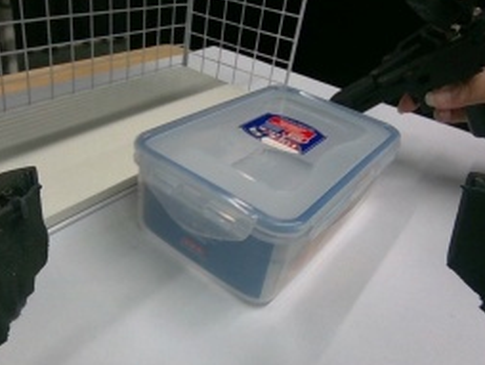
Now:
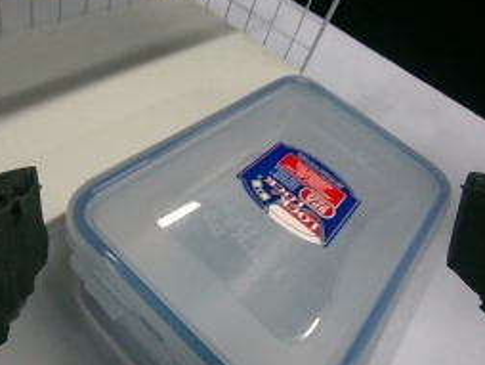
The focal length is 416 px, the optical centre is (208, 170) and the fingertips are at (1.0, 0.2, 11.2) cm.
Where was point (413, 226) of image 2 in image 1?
[368, 149]
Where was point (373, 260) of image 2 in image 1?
[338, 162]
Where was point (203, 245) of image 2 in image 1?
[221, 154]
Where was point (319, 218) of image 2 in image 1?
[297, 143]
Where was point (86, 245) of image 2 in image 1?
[149, 156]
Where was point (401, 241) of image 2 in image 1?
[360, 155]
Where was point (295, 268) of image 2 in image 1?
[283, 163]
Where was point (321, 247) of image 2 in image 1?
[300, 155]
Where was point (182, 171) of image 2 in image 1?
[201, 125]
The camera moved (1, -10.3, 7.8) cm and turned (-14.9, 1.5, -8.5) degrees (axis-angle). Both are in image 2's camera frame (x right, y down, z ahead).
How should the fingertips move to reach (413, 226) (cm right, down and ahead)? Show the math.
In image 1: (368, 149)
Lens distortion: small
Corrected for the turn = (368, 149) rotated by (14.9, -1.5, 8.5) degrees = (371, 62)
Disparity in y = 62 − 226 = -164 px
Pixels from centre = 62 − 170 = -108 px
Depth = (focal length × move down − pixels from centre × move ahead) / disparity = (416 × (-10.3) − (-108) × 7.8) / (-164) = (-4284.8 − (-842.4)) / (-164) = -3442.4 / (-164) = 21.0 cm
Right of the camera = (x − centre x) × depth / focal length = (413 − 208) × 21.0 / 416 = 10.3 cm
Down from the camera = (y − centre y) × depth / focal length = (226 − 170) × 21.0 / 416 = 2.8 cm
From the fingertips = (right, down, depth) − fingertips = (10.3, 2.8, 21.0) − (1.0, 0.2, 11.2) = (9.3, 2.6, 9.8) cm
Between the fingers? no
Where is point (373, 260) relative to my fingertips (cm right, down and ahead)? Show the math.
In image 1: (338, 162)
Lens distortion: small
Corrected for the turn = (338, 162) rotated by (14.9, -1.5, 8.5) degrees = (338, 71)
Disparity in y = 71 − 260 = -189 px
Pixels from centre = 71 − 170 = -99 px
Depth = (focal length × move down − pixels from centre × move ahead) / disparity = (416 × (-10.3) − (-99) × 7.8) / (-189) = (-4284.8 − (-772.2)) / (-189) = -3512.6 / (-189) = 18.6 cm
Right of the camera = (x − centre x) × depth / focal length = (373 − 208) × 18.6 / 416 = 7.4 cm
Down from the camera = (y − centre y) × depth / focal length = (260 − 170) × 18.6 / 416 = 4.0 cm
From the fingertips = (right, down, depth) − fingertips = (7.4, 4.0, 18.6) − (1.0, 0.2, 11.2) = (6.4, 3.8, 7.4) cm
Between the fingers? no
